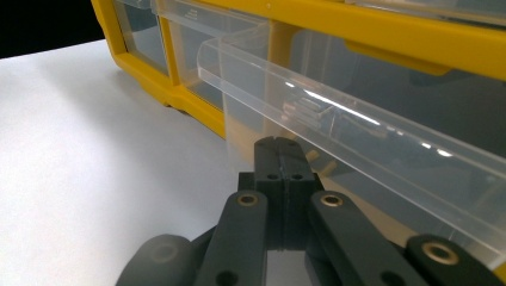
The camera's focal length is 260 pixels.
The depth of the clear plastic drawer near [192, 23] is 16.9 cm.
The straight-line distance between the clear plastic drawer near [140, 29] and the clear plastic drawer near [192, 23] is 12.8 cm.
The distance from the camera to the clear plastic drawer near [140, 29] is 26.4 cm.
